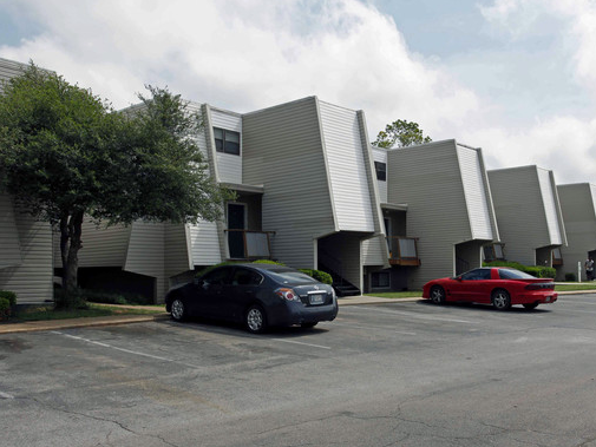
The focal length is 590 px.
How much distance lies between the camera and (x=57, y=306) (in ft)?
53.4

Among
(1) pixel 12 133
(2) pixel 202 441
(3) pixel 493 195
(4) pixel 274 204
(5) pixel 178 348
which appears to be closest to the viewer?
(2) pixel 202 441

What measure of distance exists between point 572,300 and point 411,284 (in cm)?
867

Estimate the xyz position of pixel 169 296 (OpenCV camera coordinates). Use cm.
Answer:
(-311, 177, 1455)

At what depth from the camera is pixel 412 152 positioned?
3061cm

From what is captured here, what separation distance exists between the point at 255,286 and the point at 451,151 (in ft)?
62.7

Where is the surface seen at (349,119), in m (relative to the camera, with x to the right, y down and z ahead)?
(2.14, -4.27, 24.34)

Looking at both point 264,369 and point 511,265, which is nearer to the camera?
point 264,369

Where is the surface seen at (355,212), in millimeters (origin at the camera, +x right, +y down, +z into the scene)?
(2278, -418, 23231)

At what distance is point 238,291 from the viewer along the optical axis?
1277 centimetres

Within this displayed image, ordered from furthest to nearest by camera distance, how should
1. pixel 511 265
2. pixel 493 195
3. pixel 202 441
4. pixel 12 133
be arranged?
pixel 493 195 > pixel 511 265 > pixel 12 133 > pixel 202 441

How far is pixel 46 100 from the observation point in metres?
14.2

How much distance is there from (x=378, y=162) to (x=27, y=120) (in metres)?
19.9

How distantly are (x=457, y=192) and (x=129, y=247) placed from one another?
52.0 feet

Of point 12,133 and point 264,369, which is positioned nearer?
point 264,369

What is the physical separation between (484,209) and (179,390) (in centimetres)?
2487

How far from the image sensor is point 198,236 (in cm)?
2120

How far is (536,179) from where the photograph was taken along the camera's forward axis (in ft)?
117

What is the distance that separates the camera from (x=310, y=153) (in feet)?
74.8

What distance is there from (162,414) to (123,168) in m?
9.14

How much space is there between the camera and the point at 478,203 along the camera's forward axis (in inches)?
1160

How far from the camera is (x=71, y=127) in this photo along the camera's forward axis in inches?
552

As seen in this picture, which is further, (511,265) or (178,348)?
(511,265)
